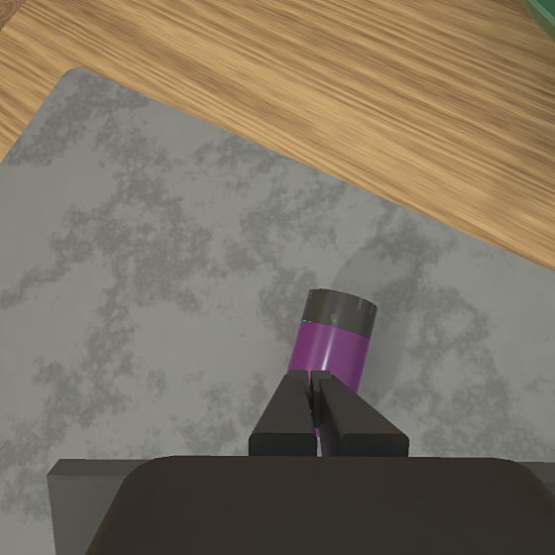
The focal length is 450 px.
the depth at the battery located at (334, 336) (inches)?
Around 7.5 inches
The spot at pixel (307, 59) and the spot at pixel (519, 307): which one is nearer to the camera?
The spot at pixel (519, 307)
how far is it the battery located at (334, 336) to the spot at pixel (9, 494)
(Unit: inches)
Around 7.4 inches
How far is the spot at pixel (381, 163) from where the picture was taken (inches)?
Around 9.6 inches
What's the straight distance from the spot at pixel (135, 286) over to the spot at pixel (484, 317) (inches)?
Around 7.2 inches
For this image, determine the depth of the spot at pixel (484, 317). (Unit: inches)
Around 8.4 inches
What distance is the spot at pixel (204, 179) from the camera at (inches)?
Around 10.2 inches
Estimate the distance that separates the spot at pixel (381, 163) and the spot at pixel (307, 59). (Unit: inches)
Around 3.3 inches
